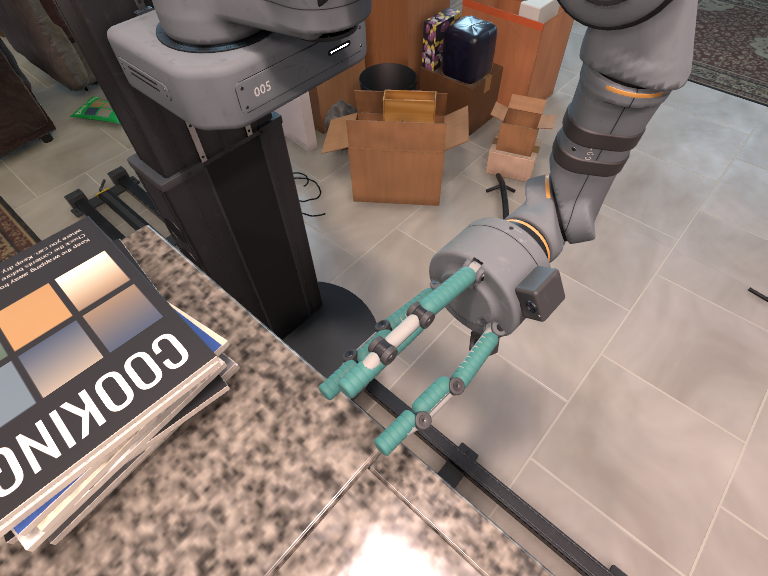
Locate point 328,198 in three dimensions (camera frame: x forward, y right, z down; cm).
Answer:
(199.4, -24.2, -39.0)

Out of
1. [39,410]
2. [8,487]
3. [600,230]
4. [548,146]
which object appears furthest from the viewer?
[548,146]

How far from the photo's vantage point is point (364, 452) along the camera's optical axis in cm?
43.4

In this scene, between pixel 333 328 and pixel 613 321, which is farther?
pixel 613 321

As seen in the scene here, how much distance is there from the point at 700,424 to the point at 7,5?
3.353m

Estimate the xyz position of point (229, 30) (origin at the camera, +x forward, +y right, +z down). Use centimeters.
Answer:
(51.8, -17.5, -29.2)

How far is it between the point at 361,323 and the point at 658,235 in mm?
1304

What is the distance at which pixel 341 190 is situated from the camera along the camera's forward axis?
2024mm

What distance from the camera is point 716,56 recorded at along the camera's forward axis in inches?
103.84

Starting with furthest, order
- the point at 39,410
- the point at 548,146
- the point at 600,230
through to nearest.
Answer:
the point at 548,146
the point at 600,230
the point at 39,410

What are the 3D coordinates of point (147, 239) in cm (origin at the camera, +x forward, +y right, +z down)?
(60.8, -31.5, -6.5)

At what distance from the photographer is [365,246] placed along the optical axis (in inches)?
71.68

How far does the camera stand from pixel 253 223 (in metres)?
0.951

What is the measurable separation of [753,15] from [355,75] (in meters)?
2.704

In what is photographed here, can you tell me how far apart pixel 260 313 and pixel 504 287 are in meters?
0.865

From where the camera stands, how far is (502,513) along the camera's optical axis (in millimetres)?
1230

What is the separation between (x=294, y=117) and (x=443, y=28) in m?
0.765

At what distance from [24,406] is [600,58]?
0.546 m

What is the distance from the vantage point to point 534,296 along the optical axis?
1.191 ft

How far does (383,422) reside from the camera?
1.388 metres

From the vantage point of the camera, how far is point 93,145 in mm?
2265

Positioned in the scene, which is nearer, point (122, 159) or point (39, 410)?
point (39, 410)

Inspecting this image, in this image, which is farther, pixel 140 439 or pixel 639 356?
pixel 639 356
